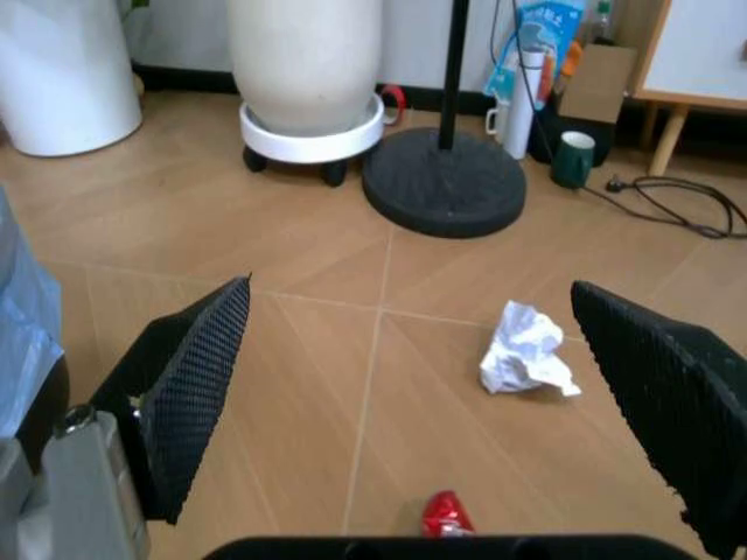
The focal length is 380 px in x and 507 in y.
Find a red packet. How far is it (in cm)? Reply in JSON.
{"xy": [446, 513], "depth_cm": 41.7}
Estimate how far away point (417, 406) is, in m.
0.564
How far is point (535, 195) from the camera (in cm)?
96.7
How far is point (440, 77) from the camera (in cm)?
129.8
